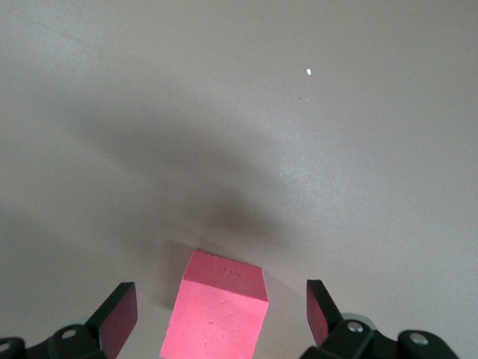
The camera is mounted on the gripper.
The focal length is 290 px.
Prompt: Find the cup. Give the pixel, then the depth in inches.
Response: I can't find the cup in this picture.

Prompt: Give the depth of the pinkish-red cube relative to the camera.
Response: Close to 7.6 in.

